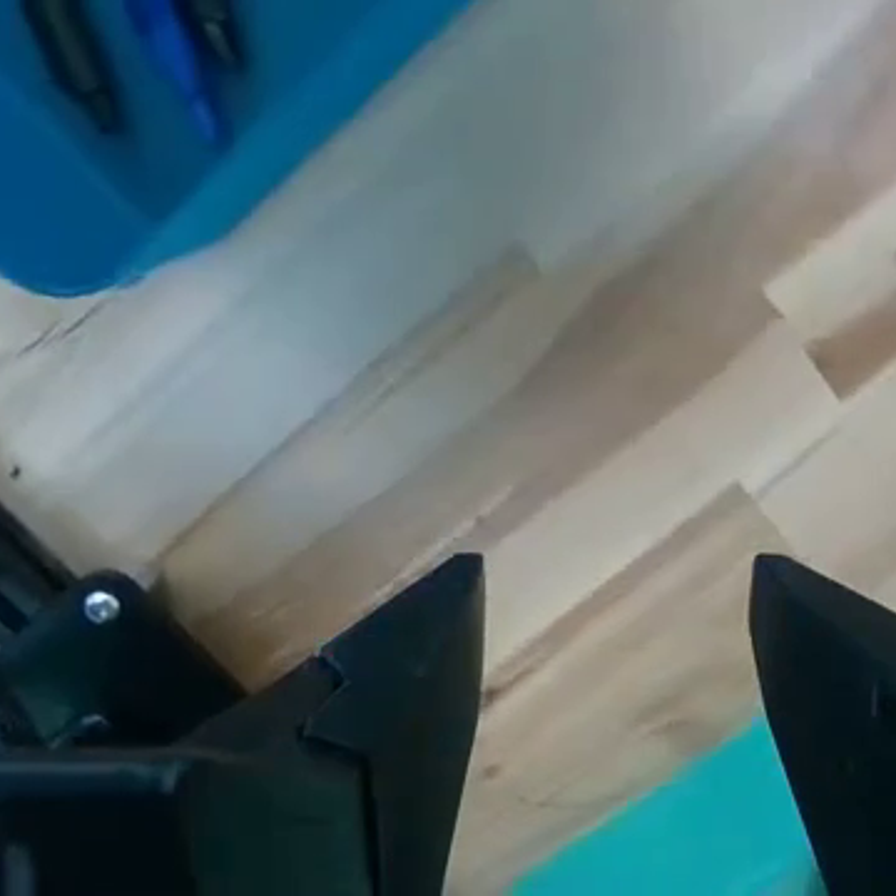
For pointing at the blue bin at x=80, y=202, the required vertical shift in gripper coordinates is up.
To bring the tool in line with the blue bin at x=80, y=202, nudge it left.
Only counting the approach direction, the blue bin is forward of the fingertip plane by 13.1cm.
